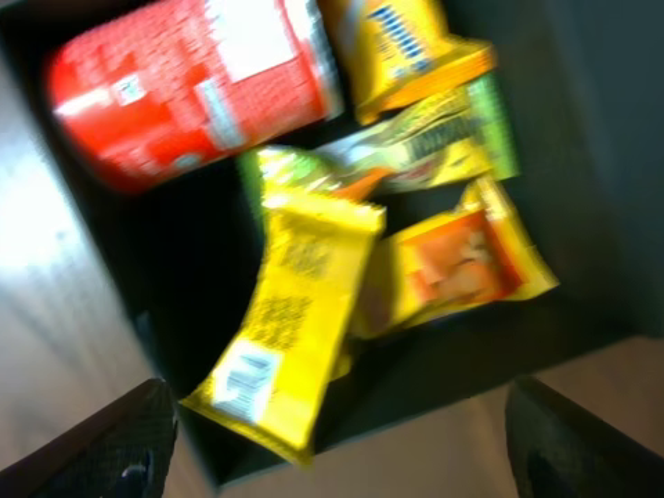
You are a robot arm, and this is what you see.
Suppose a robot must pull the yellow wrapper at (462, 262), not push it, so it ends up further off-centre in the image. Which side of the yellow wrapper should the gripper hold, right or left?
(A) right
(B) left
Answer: (A) right
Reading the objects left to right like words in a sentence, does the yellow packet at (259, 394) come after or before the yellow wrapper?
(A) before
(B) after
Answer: (A) before
